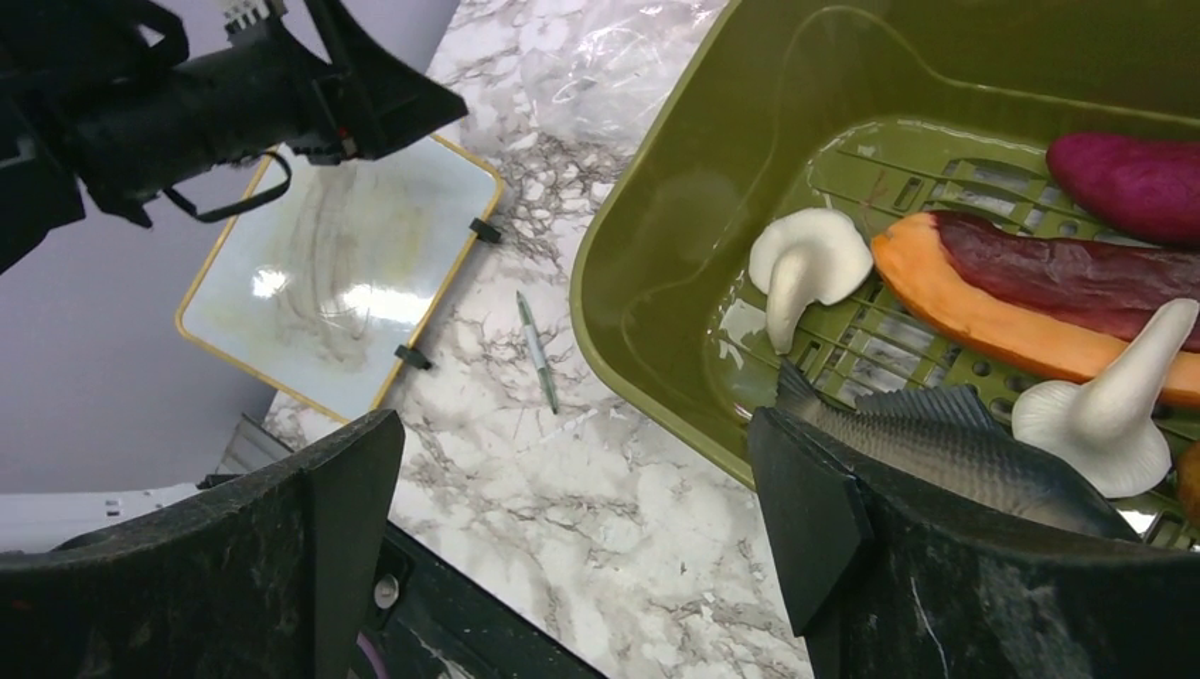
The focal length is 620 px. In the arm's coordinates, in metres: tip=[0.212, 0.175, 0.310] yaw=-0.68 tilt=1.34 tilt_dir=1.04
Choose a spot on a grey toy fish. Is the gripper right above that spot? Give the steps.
Grey toy fish: pixel (927, 430)
Going straight down, the gripper lands at: (842, 538)
Gap right in the image ≈ 0.063 m
Gap up in the image ≈ 0.046 m
Image right, in the arm's axes = (cos(yaw), sin(yaw)) = (cos(-0.68), sin(-0.68)) = (0.778, -0.629)
Image up, in the arm's axes = (-sin(yaw), cos(yaw)) = (0.629, 0.778)
Move = gap right × image right + gap up × image up = 0.063 × (0.778, -0.629) + 0.046 × (0.629, 0.778) = (0.078, -0.004) m
New position = tip + move = (0.212, 0.175) + (0.078, -0.004) = (0.290, 0.171) m
Length of the move = √(0.078² + (-0.004)²) = 0.078 m
Lined up (within 0.02 m)? 0.078 ≥ 0.02, so no
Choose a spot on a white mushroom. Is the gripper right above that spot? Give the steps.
White mushroom: pixel (810, 253)
Going straight down, the gripper lands at: (842, 538)
Gap right in the image ≈ 0.020 m, ignoring height (the point only appears left of the landing spot because of the viewpoint)
Gap up in the image ≈ 0.168 m
Image right, in the arm's axes = (cos(yaw), sin(yaw)) = (cos(-0.68), sin(-0.68)) = (0.778, -0.629)
Image up, in the arm's axes = (-sin(yaw), cos(yaw)) = (0.629, 0.778)
Move = gap right × image right + gap up × image up = 0.020 × (0.778, -0.629) + 0.168 × (0.629, 0.778) = (0.121, 0.118) m
New position = tip + move = (0.212, 0.175) + (0.121, 0.118) = (0.333, 0.293) m
Length of the move = √(0.121² + 0.118²) = 0.169 m
Lined up (within 0.02 m)? 0.169 ≥ 0.02, so no
